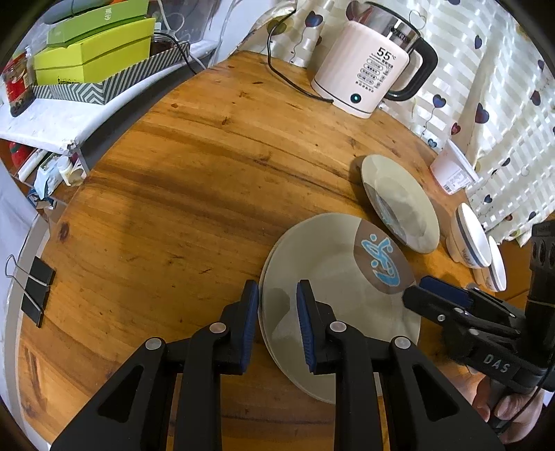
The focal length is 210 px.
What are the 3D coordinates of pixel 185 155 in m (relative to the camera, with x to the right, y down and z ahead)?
(-0.085, -0.072, 0.177)

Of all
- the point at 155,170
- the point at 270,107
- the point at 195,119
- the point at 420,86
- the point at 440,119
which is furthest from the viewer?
the point at 440,119

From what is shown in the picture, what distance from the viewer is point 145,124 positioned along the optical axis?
7.05 inches

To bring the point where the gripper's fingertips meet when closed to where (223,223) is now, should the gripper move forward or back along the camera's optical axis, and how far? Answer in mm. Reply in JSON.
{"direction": "forward", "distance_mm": 30}

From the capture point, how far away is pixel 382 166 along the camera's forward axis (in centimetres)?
25.5

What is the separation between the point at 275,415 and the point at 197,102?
12.86 inches

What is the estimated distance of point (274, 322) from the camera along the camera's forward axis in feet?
0.376

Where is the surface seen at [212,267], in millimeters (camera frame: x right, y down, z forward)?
(-44, 25, 143)

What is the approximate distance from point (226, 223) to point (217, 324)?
96 mm

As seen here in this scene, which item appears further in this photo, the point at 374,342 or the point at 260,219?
the point at 260,219

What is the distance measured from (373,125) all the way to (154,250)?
1.417 feet

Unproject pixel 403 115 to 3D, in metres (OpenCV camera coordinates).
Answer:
(0.355, -0.328, 0.449)

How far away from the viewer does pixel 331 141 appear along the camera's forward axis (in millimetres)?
266

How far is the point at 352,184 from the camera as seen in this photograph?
236mm

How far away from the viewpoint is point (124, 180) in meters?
0.146

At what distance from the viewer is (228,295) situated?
0.454 feet

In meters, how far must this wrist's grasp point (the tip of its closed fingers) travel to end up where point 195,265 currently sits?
0.058

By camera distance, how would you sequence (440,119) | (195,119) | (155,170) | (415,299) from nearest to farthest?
1. (415,299)
2. (155,170)
3. (195,119)
4. (440,119)

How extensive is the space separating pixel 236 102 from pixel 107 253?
0.766 ft

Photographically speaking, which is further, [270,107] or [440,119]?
[440,119]

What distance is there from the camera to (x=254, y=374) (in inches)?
4.66

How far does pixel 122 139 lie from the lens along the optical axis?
0.531 ft

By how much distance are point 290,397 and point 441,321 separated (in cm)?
11.9

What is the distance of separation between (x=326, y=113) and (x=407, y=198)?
18.6 cm

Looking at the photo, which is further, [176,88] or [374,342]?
[176,88]

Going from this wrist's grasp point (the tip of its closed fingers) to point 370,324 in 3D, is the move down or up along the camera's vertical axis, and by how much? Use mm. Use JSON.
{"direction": "down", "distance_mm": 38}

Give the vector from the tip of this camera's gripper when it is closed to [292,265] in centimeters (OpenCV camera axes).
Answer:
(1.1, -1.4, 0.6)
